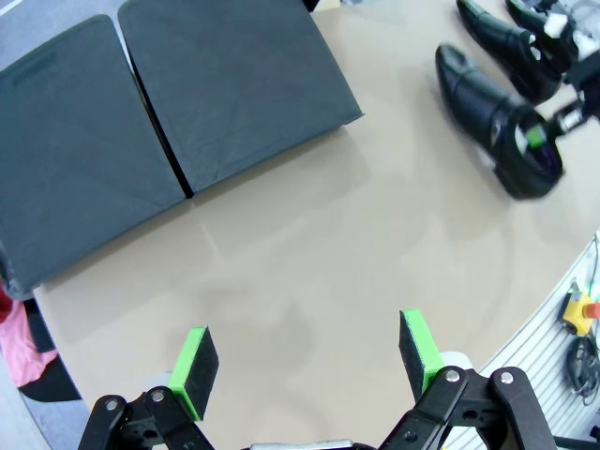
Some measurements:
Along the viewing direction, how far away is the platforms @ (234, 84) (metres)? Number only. 0.339
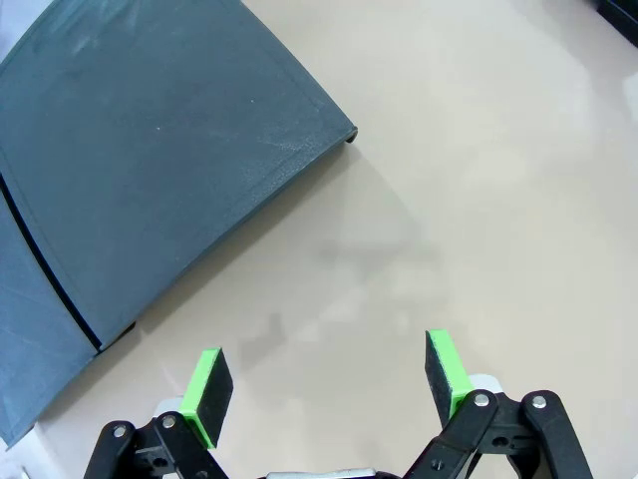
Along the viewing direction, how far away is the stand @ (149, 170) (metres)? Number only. 0.196
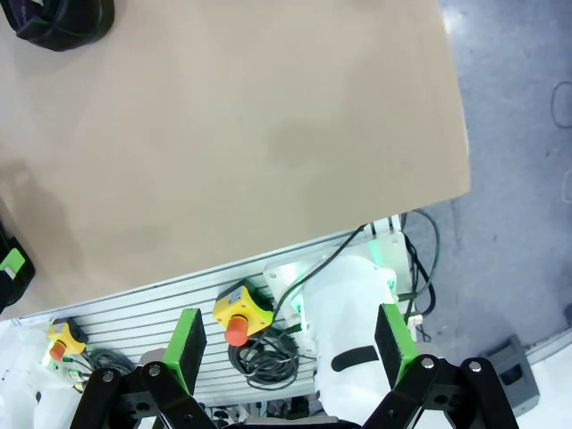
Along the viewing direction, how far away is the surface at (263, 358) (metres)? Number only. 0.635
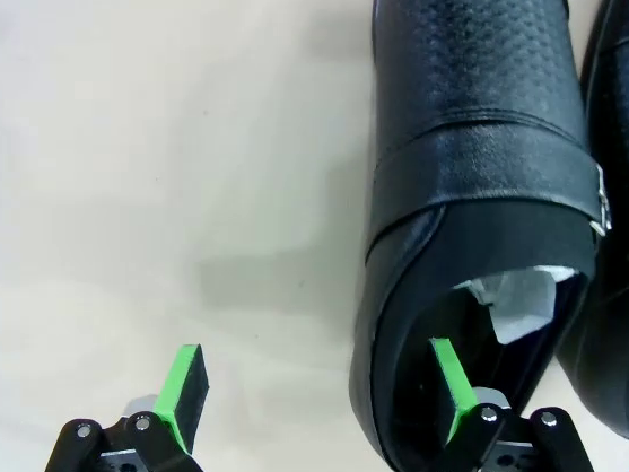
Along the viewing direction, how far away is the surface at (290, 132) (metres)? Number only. 0.174
